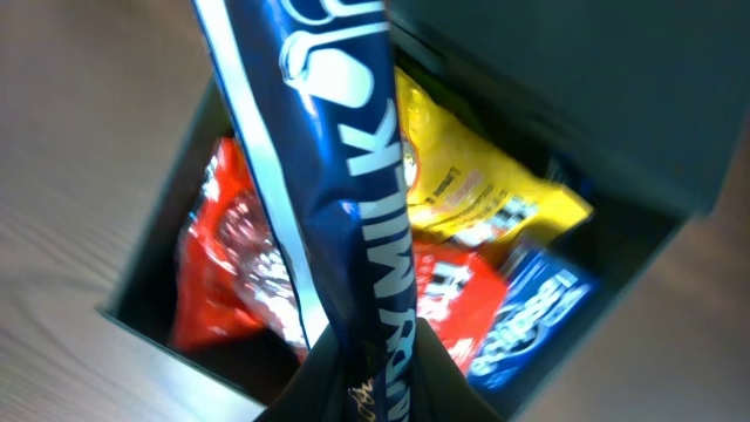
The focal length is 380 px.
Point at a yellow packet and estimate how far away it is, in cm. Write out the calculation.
Location: (477, 198)
Edge pixels: (429, 232), (491, 145)
Size in the image = sqrt((491 - 429)^2 + (232 - 145)^2) = 107 px
Physical size ≈ 4.8 cm
Depth = focal length * physical size / size in the image = 380 * 4.8 / 107 = 17.0 cm
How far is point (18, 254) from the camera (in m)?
0.269
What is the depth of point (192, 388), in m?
0.283
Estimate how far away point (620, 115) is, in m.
0.150
